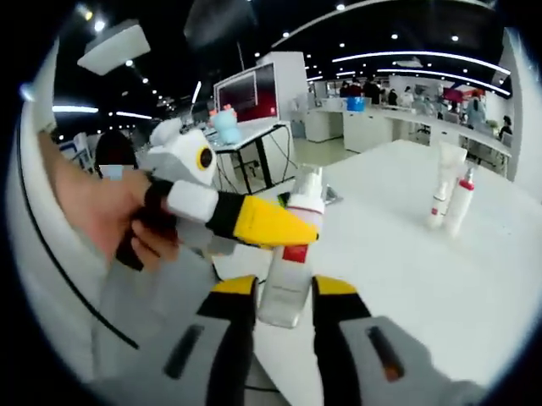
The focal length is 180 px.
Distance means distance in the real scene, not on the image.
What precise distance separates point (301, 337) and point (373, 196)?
0.385 metres

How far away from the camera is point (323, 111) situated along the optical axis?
3.213 meters

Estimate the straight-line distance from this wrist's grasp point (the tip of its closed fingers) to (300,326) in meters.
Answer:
0.142

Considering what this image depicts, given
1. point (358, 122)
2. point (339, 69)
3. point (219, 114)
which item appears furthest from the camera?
point (339, 69)

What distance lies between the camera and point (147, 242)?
4.46 inches

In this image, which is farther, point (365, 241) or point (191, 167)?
point (365, 241)

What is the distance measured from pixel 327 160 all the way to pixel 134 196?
2.874m

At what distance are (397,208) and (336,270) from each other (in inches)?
9.32

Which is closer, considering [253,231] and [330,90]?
[253,231]

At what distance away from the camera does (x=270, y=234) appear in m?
0.096

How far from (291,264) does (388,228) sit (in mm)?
308

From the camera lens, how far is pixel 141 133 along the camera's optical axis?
3.767 metres

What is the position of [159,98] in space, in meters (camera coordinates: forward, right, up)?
(3.809, -3.782, 3.054)

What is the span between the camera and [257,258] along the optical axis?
1.066ft

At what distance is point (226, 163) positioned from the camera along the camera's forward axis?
1.763 meters

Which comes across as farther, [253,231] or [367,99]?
[367,99]

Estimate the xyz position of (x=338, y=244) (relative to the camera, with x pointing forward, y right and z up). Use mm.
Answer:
(322, 106, -88)

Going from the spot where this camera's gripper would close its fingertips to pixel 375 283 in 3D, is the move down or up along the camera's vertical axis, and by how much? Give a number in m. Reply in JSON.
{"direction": "down", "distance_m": 0.081}

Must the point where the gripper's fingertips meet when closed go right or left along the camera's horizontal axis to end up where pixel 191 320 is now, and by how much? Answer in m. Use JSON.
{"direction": "left", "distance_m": 0.047}

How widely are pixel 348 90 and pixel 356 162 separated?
188.44 inches

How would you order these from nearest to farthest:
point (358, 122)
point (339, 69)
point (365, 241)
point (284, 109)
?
point (365, 241), point (358, 122), point (284, 109), point (339, 69)

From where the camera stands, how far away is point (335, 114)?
358.6 centimetres

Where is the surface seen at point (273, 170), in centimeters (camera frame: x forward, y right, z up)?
(217.6, -12.3, 34.2)

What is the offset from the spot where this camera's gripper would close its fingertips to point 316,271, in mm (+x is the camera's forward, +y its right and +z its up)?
(150, 44, -69)

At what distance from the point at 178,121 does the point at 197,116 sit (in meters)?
5.382

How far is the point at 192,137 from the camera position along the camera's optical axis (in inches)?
5.86

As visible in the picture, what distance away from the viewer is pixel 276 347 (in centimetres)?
17.4
